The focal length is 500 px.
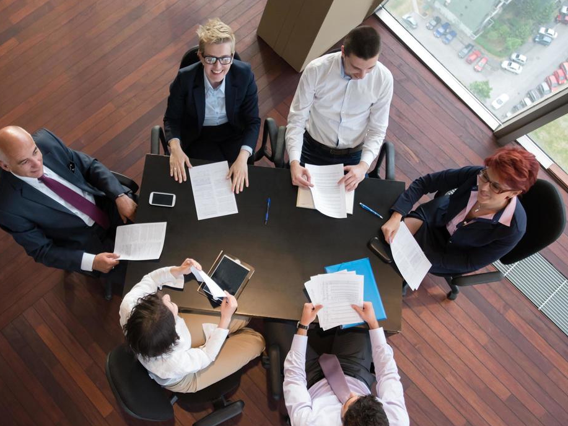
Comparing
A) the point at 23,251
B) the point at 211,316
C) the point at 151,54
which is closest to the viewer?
the point at 211,316

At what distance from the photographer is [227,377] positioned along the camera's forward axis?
2817mm

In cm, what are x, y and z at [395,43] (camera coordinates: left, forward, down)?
(-97, 462, -151)

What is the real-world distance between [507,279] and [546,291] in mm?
286

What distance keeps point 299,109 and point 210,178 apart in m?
0.77

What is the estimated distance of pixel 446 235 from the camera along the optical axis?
313cm

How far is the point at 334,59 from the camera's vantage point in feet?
9.91

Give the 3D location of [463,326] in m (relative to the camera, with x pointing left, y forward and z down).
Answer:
(-1.29, 3.86, 0.83)

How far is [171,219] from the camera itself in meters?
2.63

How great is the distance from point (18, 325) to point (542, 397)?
373 cm

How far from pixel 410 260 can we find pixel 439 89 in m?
2.33

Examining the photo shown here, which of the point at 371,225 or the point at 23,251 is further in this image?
the point at 23,251

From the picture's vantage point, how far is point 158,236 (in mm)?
2565

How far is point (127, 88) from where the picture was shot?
413 cm

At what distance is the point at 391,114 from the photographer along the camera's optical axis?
440 centimetres

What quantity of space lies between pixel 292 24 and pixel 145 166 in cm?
198

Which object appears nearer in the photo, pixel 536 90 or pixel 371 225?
pixel 371 225

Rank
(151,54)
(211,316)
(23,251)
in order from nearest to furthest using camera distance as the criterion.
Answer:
(211,316) → (23,251) → (151,54)

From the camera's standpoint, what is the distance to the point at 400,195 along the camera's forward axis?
9.39ft

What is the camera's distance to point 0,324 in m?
3.38

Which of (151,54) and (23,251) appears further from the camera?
(151,54)

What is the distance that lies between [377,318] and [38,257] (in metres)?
1.86

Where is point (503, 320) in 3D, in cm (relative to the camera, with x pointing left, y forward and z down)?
(-159, 393, 79)
